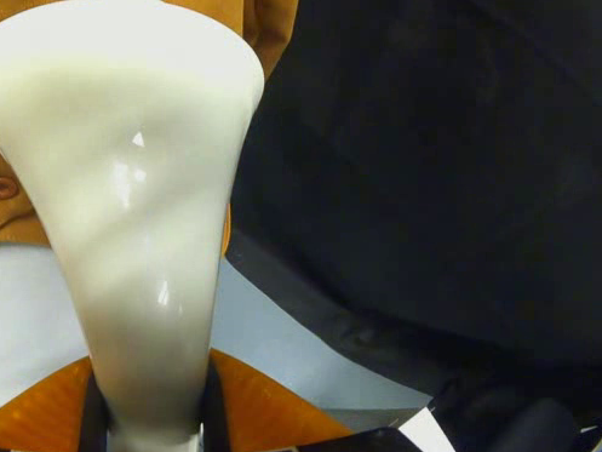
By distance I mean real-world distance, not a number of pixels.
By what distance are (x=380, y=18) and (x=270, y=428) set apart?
1.807ft

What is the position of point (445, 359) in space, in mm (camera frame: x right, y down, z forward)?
(307, 294, 711)

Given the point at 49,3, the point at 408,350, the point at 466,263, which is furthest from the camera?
the point at 408,350

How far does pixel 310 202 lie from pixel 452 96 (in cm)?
33.7

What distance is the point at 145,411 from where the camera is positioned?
0.349 ft

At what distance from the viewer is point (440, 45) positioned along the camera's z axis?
0.455 metres

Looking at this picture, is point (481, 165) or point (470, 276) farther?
point (470, 276)

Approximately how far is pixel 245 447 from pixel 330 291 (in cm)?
72.7

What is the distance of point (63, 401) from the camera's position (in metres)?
0.092

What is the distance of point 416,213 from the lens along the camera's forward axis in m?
0.617

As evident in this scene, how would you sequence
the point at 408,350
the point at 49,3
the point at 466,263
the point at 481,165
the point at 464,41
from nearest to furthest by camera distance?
the point at 49,3 → the point at 464,41 → the point at 481,165 → the point at 466,263 → the point at 408,350

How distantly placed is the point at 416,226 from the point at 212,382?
0.554m

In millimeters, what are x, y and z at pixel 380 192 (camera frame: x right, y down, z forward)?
(132, -58, 635)

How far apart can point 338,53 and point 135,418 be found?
1.897ft

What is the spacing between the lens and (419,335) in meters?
0.722

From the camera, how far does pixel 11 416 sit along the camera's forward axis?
0.248ft

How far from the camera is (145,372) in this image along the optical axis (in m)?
0.105

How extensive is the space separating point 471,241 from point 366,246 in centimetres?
19.6

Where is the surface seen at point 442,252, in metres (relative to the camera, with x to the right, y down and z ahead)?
(0.234, 0.052, 0.616)

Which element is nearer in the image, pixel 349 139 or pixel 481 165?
pixel 481 165

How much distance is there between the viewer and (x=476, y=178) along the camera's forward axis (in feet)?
1.717

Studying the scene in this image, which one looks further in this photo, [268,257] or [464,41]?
[268,257]

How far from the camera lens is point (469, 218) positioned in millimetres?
559
